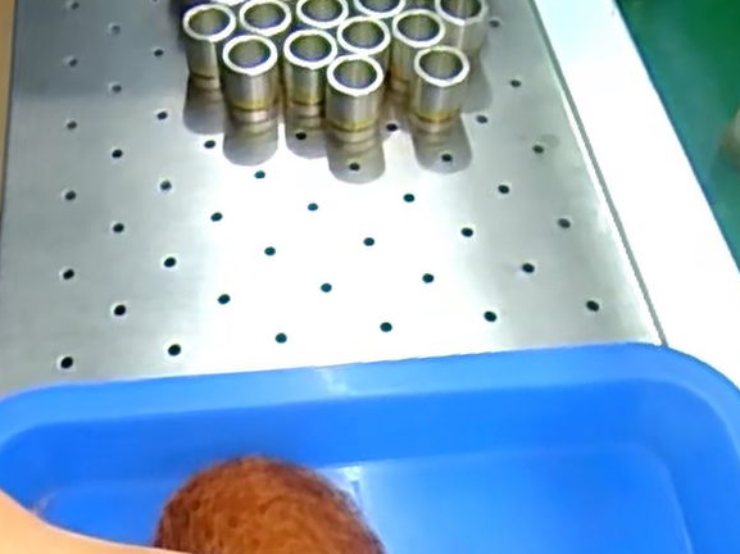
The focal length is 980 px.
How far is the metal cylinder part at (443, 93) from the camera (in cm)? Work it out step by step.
Endpoints: (444, 45), (434, 141)
Actual size ≈ 4.1 cm
Size in the image = √((444 - 434)² + (141 - 45)²) = 97 px
Depth = focal length · actual size / size in the image = 980 · 4.1 / 97 = 41.4 cm
